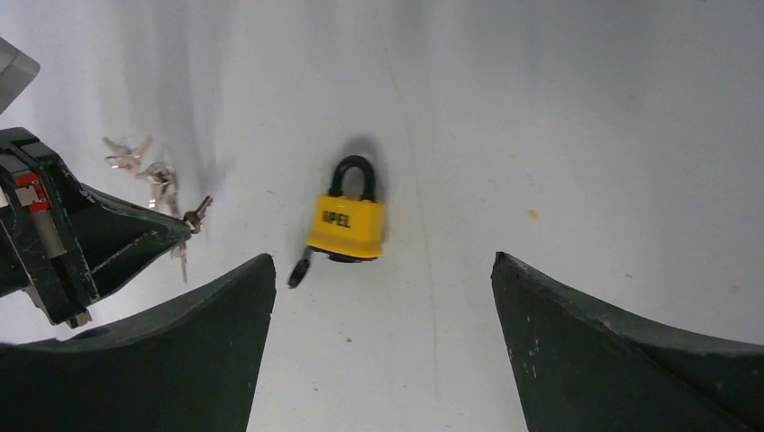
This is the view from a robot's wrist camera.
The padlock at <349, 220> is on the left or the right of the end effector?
left

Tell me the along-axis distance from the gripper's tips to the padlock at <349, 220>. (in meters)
0.067

